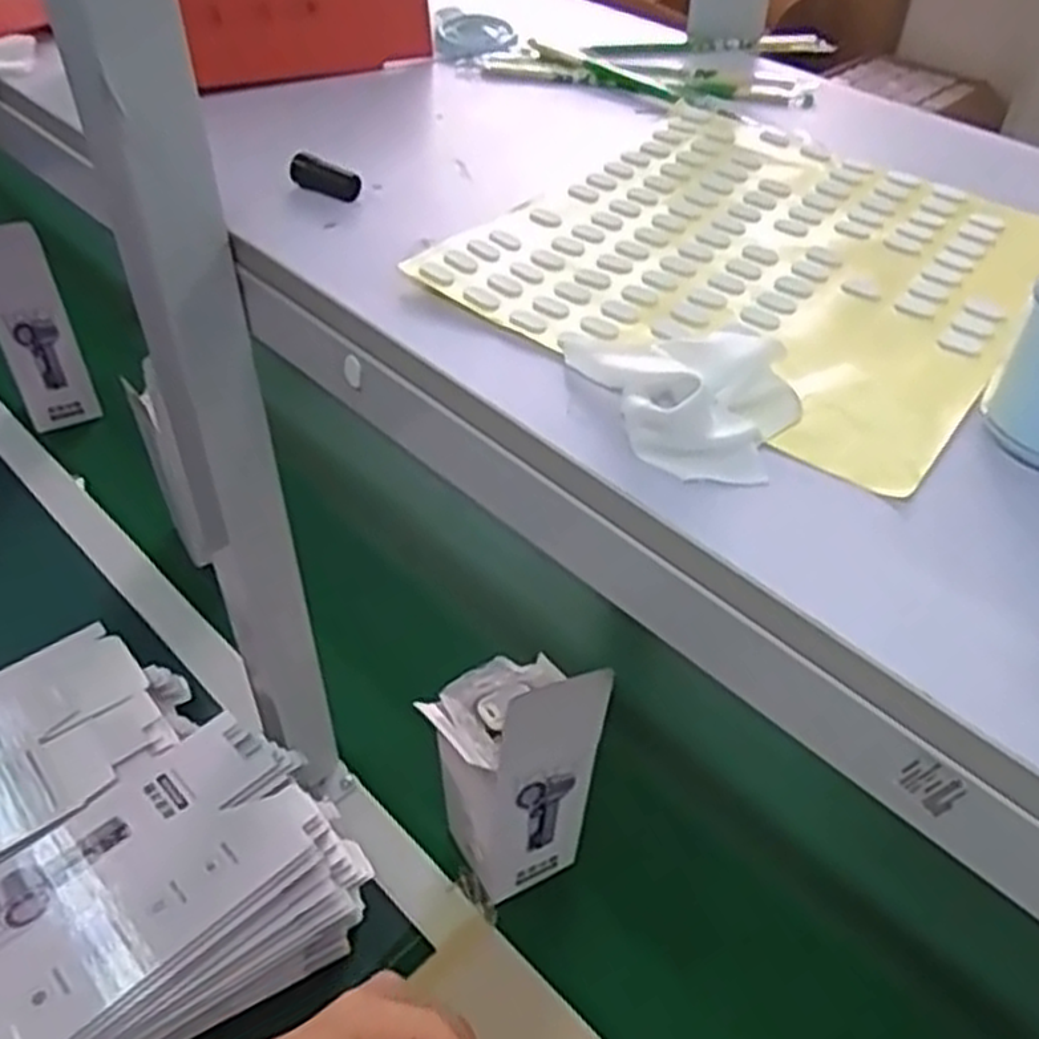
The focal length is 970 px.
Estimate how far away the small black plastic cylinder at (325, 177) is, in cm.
50.2
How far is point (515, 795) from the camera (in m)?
0.632
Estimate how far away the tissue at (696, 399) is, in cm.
36.9
